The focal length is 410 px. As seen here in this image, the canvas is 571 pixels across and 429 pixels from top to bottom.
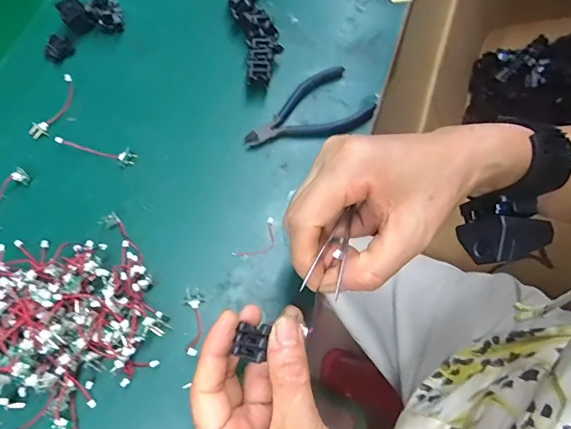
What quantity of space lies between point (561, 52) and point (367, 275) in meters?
1.01

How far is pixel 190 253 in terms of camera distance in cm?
31.6

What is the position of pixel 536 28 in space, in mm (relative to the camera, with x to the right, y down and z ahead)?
(592, -441, 1039)

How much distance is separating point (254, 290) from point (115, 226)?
12.3 cm

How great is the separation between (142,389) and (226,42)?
32.2 centimetres

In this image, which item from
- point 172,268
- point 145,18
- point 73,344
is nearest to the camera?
point 73,344

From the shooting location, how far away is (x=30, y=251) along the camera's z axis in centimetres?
30.2

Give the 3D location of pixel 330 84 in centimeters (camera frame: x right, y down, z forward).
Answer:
(4.1, -12.3, 39.5)

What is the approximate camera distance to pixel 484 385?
0.37 meters

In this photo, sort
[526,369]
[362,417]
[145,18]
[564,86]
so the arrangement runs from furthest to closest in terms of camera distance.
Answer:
[564,86], [362,417], [145,18], [526,369]

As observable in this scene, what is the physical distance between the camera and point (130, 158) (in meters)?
0.34

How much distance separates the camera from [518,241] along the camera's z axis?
0.929ft

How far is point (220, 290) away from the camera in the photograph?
0.31 m

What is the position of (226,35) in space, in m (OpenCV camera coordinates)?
(-0.060, -0.179, 0.409)

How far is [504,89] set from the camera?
0.95 meters

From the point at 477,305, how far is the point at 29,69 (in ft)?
1.83

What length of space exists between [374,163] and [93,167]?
0.803 feet

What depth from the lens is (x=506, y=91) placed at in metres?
0.95

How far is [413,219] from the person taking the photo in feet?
0.72

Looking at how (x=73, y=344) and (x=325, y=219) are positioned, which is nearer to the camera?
(x=325, y=219)

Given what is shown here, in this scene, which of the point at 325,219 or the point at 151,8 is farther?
the point at 151,8

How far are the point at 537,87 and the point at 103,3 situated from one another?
0.92 m
